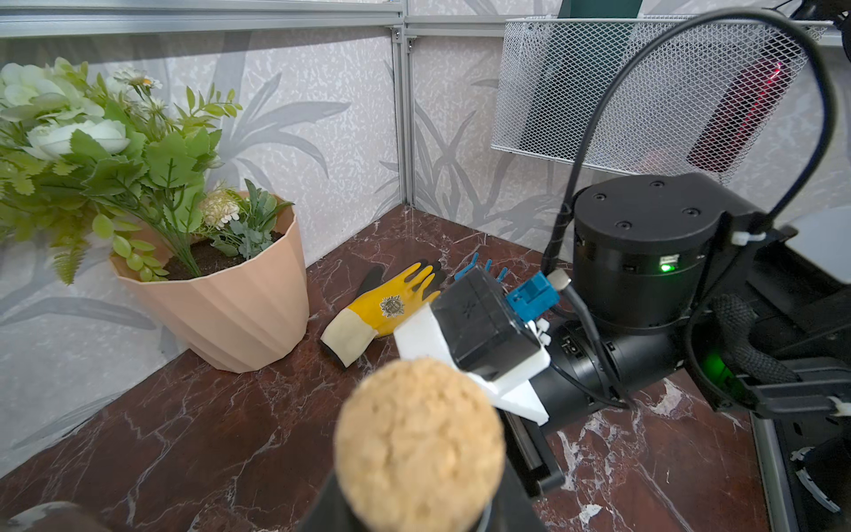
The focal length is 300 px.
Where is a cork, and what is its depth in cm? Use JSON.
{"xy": [417, 442], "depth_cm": 6.3}
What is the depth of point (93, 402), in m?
0.400
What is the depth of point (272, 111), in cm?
49.1
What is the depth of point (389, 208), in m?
0.828
